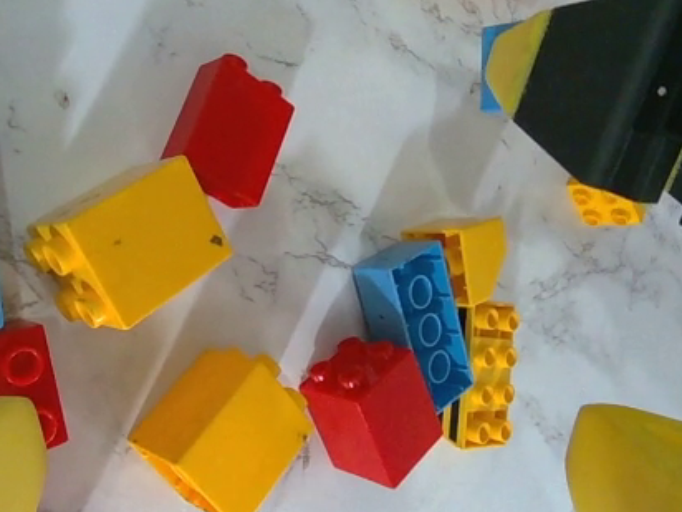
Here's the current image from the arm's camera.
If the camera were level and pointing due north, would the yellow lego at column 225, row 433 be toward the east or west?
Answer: west
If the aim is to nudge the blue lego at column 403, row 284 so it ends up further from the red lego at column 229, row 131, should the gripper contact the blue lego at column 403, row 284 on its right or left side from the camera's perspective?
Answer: left
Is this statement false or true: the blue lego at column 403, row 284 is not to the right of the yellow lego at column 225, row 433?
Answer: false
